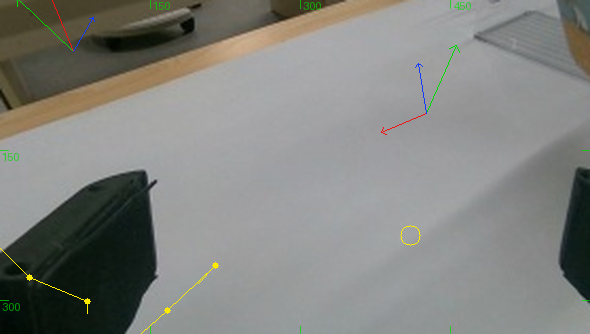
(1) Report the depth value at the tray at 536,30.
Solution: 43.5 centimetres.
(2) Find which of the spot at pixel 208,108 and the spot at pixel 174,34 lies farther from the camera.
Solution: The spot at pixel 174,34.
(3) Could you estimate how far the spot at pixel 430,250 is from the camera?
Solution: 24.5 centimetres.
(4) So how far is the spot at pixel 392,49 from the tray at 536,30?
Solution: 14.1 centimetres.
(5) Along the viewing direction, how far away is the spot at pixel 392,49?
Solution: 43.8 centimetres.
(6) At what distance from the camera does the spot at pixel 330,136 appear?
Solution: 33.7 centimetres.
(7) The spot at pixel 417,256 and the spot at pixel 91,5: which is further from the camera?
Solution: The spot at pixel 91,5.
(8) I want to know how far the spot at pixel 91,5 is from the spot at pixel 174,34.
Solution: 77.5 centimetres.
